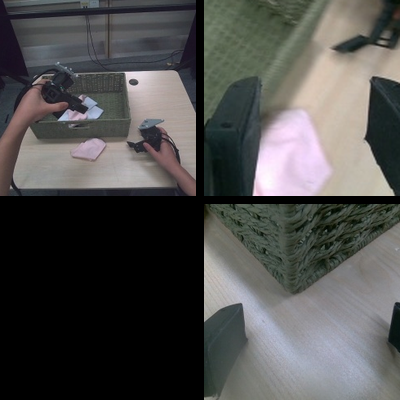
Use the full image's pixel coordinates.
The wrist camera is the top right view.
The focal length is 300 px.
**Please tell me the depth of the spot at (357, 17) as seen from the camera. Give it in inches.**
15.7 in

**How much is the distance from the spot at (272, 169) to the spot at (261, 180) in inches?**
0.6 in

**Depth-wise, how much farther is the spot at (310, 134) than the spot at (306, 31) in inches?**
3.2 in

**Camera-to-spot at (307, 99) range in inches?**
14.0 in

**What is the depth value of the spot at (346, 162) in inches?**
13.7 in

